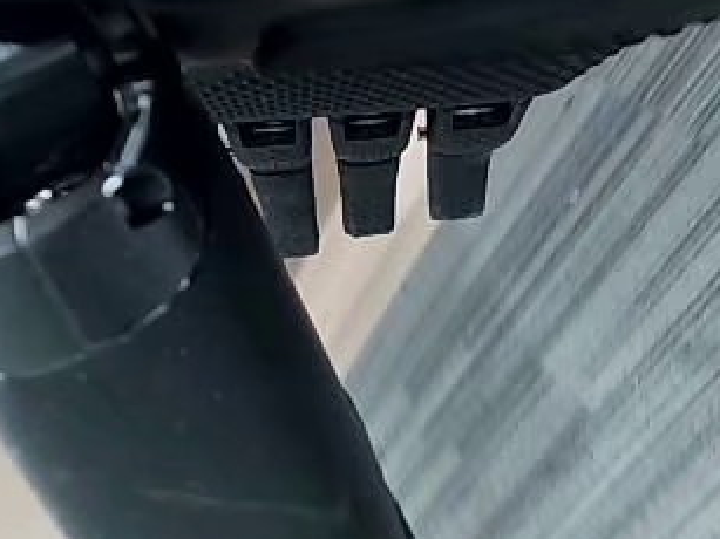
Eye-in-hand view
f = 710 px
Of the spot at <268, 348> and the spot at <540, 230>, the shallower in depth is the spot at <268, 348>.
The camera sees the spot at <10, 190> at a depth of 6.0 cm.
Relative to the spot at <367, 104>, the spot at <627, 533> is further back by 61.7 cm.
Comparing how far the spot at <364, 87> and the spot at <437, 413> are from the camera, the farther is the spot at <437, 413>.
The spot at <437, 413> and the spot at <367, 104> are 82.5 cm apart.
The segment joining the spot at <627, 533> and the spot at <268, 348> has a length of 72.1 cm.
The direct distance between the spot at <540, 230> and the spot at <364, 87> works out to 77.1 cm.
